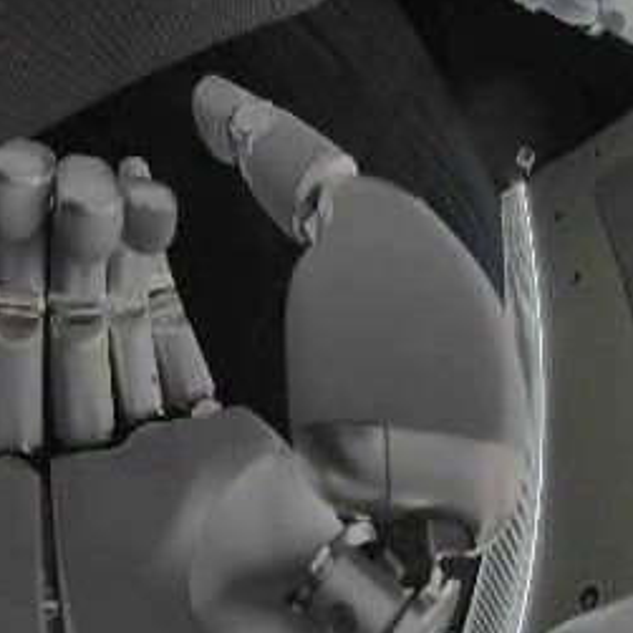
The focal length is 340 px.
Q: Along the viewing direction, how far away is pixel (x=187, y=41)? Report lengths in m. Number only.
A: 0.302
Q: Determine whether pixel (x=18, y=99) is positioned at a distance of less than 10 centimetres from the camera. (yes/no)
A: no
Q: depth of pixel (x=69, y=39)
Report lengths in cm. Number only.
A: 14.6
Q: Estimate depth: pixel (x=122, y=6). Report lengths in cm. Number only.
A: 16.6
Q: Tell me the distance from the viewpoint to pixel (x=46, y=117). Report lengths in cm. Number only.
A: 19.0
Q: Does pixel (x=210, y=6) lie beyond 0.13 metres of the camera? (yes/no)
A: yes
